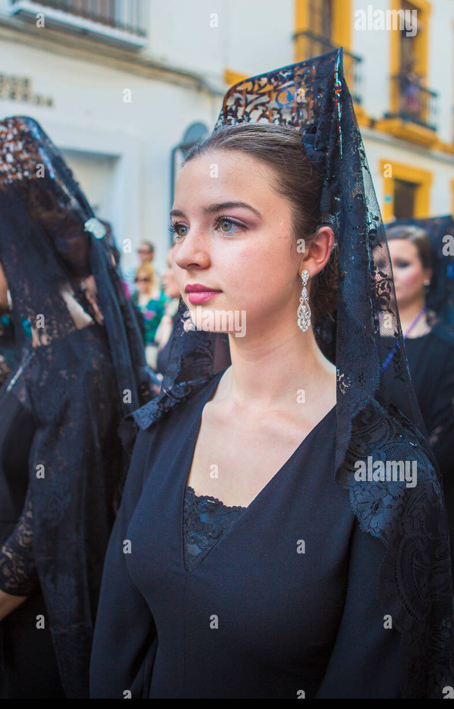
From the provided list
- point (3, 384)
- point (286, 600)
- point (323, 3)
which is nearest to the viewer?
point (286, 600)

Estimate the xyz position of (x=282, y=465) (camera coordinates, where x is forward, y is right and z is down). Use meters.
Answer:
(1.19, 0.11, 0.22)

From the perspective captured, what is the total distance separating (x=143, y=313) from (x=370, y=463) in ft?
12.5

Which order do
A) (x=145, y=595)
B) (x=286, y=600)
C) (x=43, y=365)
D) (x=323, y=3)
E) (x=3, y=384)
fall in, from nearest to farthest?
(x=286, y=600), (x=145, y=595), (x=43, y=365), (x=3, y=384), (x=323, y=3)

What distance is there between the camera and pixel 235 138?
4.13 feet

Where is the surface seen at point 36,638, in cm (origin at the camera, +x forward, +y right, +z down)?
(176, -56, 84)

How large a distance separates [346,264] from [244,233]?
0.21 meters

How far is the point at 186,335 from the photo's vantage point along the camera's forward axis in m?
1.56

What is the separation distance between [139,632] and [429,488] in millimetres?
719

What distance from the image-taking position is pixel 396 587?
3.27ft

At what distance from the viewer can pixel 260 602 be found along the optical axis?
1.06 meters

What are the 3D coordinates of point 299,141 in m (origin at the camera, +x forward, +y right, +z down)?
(1.29, 0.16, -0.46)

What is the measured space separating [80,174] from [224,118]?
233 inches

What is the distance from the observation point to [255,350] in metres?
1.29

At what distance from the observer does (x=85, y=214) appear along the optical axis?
71.4 inches

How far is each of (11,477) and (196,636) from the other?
84 cm

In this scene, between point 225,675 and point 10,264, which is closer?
point 225,675

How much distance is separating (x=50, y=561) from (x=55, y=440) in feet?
1.07

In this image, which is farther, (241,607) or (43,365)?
(43,365)

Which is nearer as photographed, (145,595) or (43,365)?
(145,595)

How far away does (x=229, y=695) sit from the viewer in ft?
3.73

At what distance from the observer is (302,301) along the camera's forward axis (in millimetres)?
1284

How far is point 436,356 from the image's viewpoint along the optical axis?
105 inches
